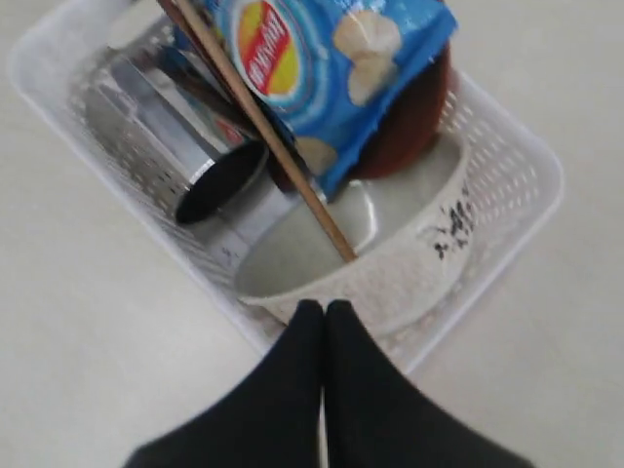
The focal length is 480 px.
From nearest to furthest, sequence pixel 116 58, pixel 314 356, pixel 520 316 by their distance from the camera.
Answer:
pixel 314 356 < pixel 116 58 < pixel 520 316

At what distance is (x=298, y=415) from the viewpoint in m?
0.07

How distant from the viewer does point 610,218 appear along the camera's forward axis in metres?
0.29

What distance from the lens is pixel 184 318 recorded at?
0.910ft

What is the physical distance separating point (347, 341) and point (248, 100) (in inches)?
6.63

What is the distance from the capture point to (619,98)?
12.03 inches

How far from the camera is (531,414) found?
266 mm

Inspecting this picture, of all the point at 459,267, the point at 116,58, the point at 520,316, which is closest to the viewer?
the point at 459,267

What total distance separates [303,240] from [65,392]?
6.18 inches

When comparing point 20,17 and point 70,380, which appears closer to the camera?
point 70,380

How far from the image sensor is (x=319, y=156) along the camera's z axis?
0.25 meters

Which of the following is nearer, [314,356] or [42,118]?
[314,356]

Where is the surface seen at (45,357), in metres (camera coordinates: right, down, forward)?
(-0.150, 0.080, 0.274)

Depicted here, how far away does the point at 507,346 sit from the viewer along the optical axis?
0.27m

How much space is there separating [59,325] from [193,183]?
126 millimetres

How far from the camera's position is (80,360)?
0.895ft

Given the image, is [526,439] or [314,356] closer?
[314,356]

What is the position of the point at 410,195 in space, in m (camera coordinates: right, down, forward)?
(0.057, -0.011, 0.276)

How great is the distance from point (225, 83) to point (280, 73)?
0.04m

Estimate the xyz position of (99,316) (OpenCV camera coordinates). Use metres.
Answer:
(-0.121, 0.058, 0.278)

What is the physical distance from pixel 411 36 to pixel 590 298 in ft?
0.64

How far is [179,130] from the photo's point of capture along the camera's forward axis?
0.771 ft

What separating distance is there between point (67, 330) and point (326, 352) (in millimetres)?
232
